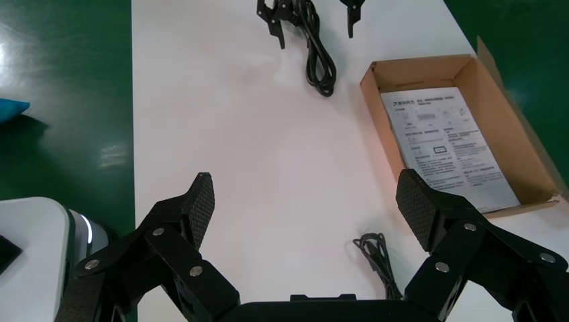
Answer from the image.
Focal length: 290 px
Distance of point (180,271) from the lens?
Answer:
roughly 3.2 inches
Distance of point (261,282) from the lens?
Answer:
roughly 12.9 inches
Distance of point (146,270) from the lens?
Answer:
roughly 3.8 inches
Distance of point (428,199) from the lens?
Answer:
roughly 4.7 inches
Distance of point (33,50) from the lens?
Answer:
roughly 42.4 inches
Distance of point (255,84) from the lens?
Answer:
roughly 17.2 inches
